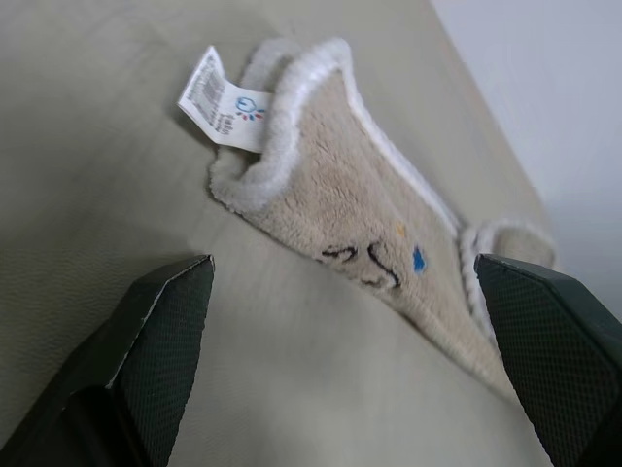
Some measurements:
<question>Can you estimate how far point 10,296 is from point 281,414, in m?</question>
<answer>0.073</answer>
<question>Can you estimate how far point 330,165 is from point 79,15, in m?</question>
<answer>0.085</answer>
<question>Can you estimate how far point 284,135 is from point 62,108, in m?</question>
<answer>0.061</answer>
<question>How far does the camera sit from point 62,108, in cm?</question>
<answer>8.8</answer>
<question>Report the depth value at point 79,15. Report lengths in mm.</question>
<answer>99</answer>
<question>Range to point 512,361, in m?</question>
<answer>0.084</answer>
